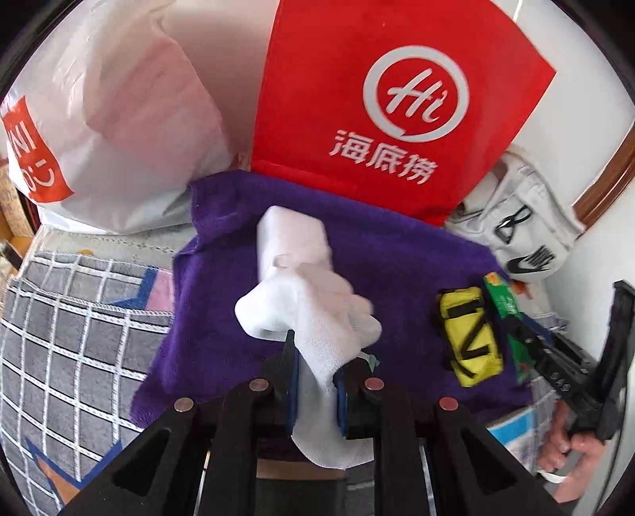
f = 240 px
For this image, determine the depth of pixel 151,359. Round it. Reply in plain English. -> Pixel 151,359 has a depth from the camera of 14 centimetres.
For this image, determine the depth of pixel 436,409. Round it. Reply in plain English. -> Pixel 436,409 has a depth from the camera of 6 centimetres.
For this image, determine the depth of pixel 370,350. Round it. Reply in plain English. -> Pixel 370,350 has a depth from the camera of 19 centimetres.
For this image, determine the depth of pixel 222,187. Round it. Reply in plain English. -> Pixel 222,187 has a depth from the camera of 18 centimetres.
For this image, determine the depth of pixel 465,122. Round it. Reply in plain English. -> Pixel 465,122 has a depth from the camera of 14 centimetres.
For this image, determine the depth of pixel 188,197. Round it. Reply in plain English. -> Pixel 188,197 has a depth from the camera of 17 centimetres.
